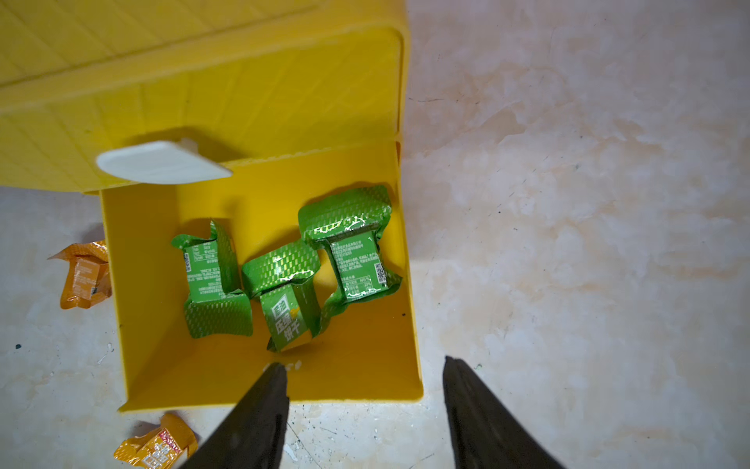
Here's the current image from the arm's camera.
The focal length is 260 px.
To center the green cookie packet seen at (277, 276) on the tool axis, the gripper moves 7 cm to the left and 3 cm down.
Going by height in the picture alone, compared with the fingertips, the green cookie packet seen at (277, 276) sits higher.
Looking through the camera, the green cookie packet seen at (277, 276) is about 19 cm away.
